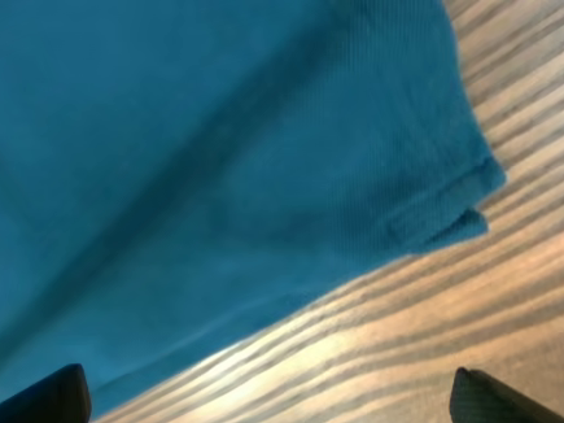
Checking alignment with the fabric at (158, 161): does the arm go left or right?
Left.
So how far away from us is the fabric in this picture? Round it.
15 centimeters.
